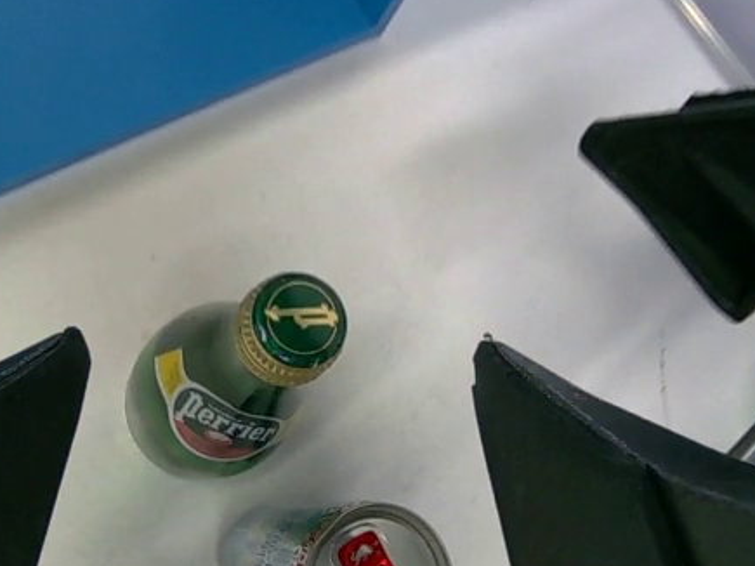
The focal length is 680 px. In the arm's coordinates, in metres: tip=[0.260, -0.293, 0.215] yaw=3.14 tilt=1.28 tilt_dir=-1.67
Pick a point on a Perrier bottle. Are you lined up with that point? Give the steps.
Perrier bottle: pixel (209, 410)
Going straight down, the gripper lands at: (245, 381)
Error right in the picture ≈ -0.001 m
Error up in the picture ≈ 0.000 m
Picture right, in the arm's axes = (cos(yaw), sin(yaw)) = (cos(3.14), sin(3.14)) = (-1.000, 0.002)
Picture up, in the arm's axes = (-sin(yaw), cos(yaw)) = (-0.002, -1.000)
Move = error right × picture right + error up × picture up = -0.001 × (-1.000, 0.002) + 0.000 × (-0.002, -1.000) = (0.001, 0.000) m
New position = tip + move = (0.260, -0.293) + (0.001, 0.000) = (0.261, -0.293) m
Length of the move = √(0.001² + 0.000²) = 0.001 m
Lined up (within 0.02 m)? 0.001 < 0.02, so yes
